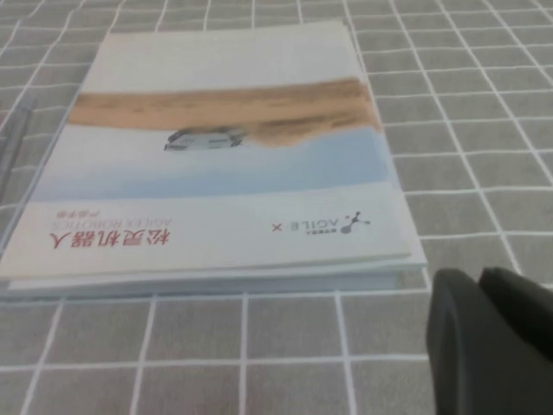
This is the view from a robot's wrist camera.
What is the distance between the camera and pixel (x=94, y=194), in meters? Approx. 0.307 meters
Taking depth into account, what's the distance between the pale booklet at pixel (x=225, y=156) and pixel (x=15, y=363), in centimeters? Approx. 16.3 centimeters
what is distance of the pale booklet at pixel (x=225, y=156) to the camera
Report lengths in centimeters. Approx. 33.1 centimeters
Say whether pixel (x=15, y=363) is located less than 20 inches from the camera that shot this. Yes
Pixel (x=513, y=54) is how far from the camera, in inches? Approx. 17.8 inches
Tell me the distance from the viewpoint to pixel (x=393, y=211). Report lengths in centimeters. Approx. 28.1 centimeters
